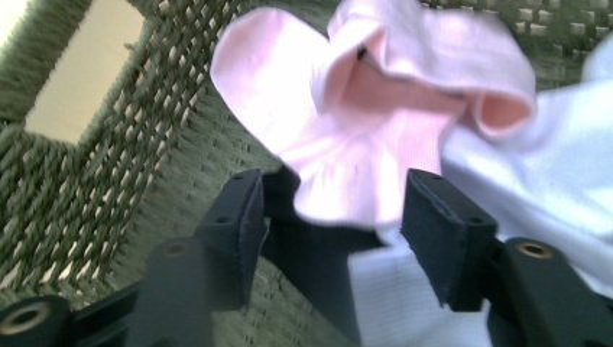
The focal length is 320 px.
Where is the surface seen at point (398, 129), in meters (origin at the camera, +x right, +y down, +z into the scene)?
(0.045, -0.021, 0.153)

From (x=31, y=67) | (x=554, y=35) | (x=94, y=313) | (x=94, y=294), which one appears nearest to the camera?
(x=94, y=313)

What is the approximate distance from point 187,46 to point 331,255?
0.16 m

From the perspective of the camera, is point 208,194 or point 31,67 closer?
point 31,67

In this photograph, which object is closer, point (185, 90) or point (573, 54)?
point (573, 54)

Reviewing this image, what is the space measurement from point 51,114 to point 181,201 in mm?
89

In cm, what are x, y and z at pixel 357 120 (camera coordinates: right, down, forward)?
(2.7, -2.7, 16.6)

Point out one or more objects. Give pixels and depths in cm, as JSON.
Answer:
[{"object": "pink sock", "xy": [347, 138], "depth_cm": 16.6}]

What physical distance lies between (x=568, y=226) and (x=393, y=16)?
125mm

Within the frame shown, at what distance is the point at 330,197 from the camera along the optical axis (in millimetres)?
147

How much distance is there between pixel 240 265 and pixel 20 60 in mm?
138

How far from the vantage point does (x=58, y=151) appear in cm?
15.8

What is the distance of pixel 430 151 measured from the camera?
0.14 metres

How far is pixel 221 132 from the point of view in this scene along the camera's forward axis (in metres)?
0.22

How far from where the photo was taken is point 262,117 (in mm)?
198

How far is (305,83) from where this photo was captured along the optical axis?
0.20 metres

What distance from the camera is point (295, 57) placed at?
0.20m

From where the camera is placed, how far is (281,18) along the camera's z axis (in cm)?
20.0
